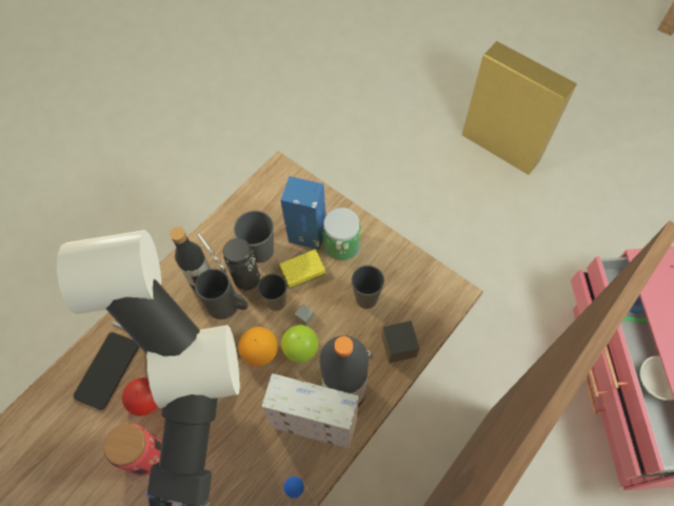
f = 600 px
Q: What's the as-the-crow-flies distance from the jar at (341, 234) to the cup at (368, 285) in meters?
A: 0.13 metres
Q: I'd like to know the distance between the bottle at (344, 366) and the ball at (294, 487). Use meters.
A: 0.30 metres
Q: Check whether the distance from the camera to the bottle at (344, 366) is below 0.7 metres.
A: no
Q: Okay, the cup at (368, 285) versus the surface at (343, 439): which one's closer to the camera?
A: the surface at (343, 439)
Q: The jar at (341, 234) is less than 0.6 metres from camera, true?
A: no
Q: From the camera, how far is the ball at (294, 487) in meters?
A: 1.15 metres
